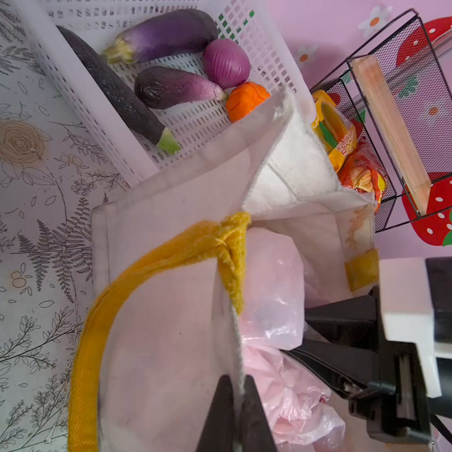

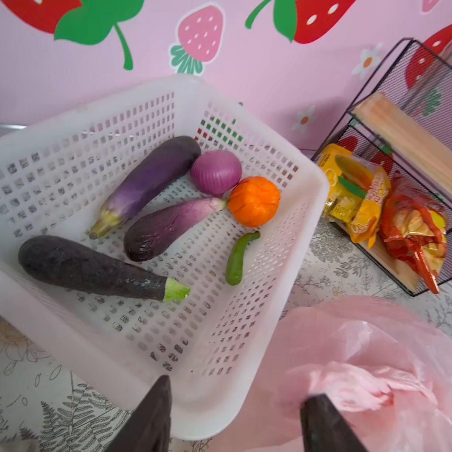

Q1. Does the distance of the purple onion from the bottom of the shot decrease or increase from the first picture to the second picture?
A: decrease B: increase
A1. A

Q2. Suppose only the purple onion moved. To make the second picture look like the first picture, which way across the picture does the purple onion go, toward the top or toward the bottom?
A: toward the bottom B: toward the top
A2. B

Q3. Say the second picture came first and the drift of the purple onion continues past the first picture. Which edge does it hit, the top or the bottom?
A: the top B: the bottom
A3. A

